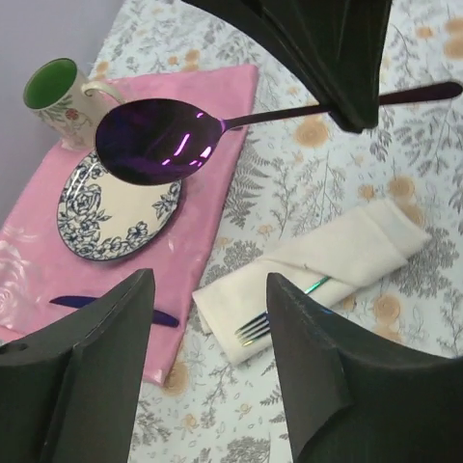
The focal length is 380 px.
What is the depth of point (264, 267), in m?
0.44
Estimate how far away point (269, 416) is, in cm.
39.7
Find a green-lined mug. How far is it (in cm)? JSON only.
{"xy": [68, 101], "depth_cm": 57.6}
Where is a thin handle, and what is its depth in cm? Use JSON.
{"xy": [90, 87], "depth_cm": 57.9}
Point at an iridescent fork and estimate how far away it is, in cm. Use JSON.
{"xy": [255, 330], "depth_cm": 41.4}
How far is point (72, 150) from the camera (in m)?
0.66
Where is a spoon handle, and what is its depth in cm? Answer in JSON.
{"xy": [444, 91], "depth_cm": 21.1}
